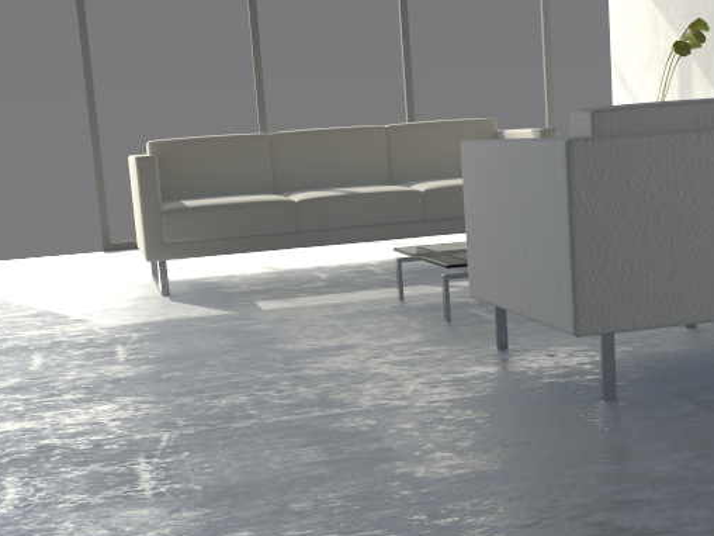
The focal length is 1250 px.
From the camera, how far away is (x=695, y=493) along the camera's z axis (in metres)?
2.07

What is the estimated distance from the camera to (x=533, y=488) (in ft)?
7.13

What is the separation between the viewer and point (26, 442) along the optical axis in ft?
9.30

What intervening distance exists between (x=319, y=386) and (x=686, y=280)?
0.98 m

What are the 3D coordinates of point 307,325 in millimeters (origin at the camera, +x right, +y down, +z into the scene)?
(-169, 197, 4246)

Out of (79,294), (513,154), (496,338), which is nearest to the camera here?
(513,154)

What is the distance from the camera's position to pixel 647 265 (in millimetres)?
2777

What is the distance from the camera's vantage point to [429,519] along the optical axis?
2.05 meters

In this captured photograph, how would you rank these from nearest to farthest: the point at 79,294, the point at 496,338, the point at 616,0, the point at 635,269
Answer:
the point at 635,269, the point at 496,338, the point at 79,294, the point at 616,0

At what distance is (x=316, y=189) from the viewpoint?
19.4 ft

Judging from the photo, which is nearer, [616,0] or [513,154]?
[513,154]

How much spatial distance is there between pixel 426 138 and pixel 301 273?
3.08 ft

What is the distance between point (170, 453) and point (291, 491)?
45 cm

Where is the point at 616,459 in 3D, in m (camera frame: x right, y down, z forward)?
(0.49, 0.36, 2.32)

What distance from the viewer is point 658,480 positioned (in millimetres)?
2162

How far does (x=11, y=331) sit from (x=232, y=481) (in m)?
2.49

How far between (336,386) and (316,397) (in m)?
0.13

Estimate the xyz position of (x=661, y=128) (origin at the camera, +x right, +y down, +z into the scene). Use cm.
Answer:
(69, -32, 282)

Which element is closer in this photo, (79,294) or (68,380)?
(68,380)

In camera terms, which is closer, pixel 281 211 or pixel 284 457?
pixel 284 457

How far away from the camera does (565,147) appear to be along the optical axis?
8.92 ft

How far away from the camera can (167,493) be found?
233 cm

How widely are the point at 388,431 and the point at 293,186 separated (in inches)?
136
